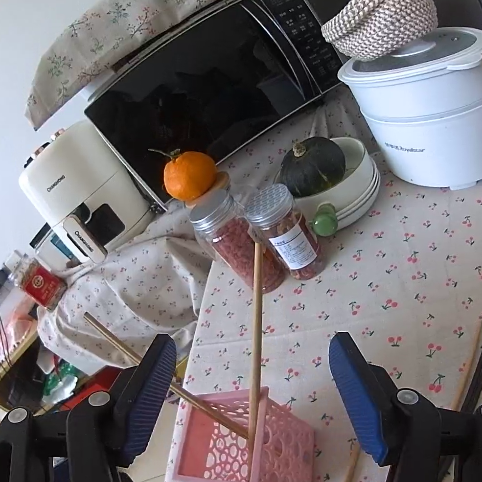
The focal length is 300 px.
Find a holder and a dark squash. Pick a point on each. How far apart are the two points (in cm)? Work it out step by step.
Holder: pixel (286, 447), depth ~ 20.2 cm
Dark squash: pixel (316, 165), depth ~ 38.4 cm
Gap in the image plane ~ 27.9 cm
Depth gap = 38.4 - 20.2 = 18.2 cm
Straight-line distance = sqrt(gap in the image plane**2 + depth gap**2) = sqrt(27.9**2 + 18.2**2) = 33.3 cm
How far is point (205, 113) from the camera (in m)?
0.481
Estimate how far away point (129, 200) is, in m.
0.604
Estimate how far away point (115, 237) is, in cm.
60.4
